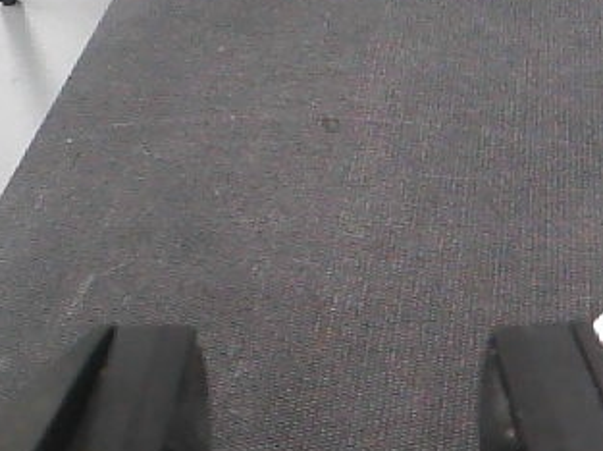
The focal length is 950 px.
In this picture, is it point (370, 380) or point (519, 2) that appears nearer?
point (370, 380)

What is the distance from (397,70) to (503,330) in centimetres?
36.4

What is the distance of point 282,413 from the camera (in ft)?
1.123

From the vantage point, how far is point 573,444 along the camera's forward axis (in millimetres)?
86

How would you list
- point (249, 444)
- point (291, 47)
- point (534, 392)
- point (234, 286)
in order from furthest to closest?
point (291, 47)
point (234, 286)
point (249, 444)
point (534, 392)

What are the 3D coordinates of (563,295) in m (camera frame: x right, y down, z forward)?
(0.100, 0.026, 0.365)

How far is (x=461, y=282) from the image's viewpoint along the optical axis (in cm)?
37.2

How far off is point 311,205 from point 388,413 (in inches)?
3.95

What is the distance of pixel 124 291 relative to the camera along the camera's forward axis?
0.381 meters

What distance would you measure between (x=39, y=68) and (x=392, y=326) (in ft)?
5.209

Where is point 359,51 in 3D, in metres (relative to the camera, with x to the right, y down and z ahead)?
(0.029, -0.087, 0.466)

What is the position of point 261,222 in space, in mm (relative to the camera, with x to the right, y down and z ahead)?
(-17, -1, 399)

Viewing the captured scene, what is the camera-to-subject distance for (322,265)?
0.382 m

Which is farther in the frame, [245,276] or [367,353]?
[245,276]

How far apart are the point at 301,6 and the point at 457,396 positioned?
23.8 centimetres

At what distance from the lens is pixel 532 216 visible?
39.1cm

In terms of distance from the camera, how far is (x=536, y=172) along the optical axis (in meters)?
0.406

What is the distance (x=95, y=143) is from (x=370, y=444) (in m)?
0.193

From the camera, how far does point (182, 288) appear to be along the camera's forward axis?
0.380 meters

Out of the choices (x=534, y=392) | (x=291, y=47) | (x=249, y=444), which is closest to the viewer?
(x=534, y=392)

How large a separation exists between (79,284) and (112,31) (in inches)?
6.41

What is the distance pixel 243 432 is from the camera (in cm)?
33.9
